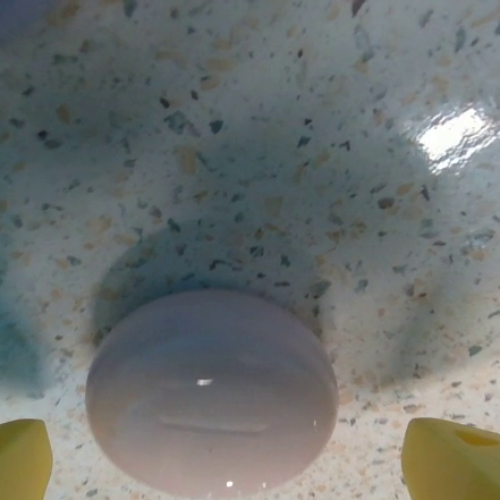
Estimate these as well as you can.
From the image, the width of the pale pink pebble-like charging case is estimated at 2 inches.
Relative to the camera, the pale pink pebble-like charging case sits at a depth of 3 inches.
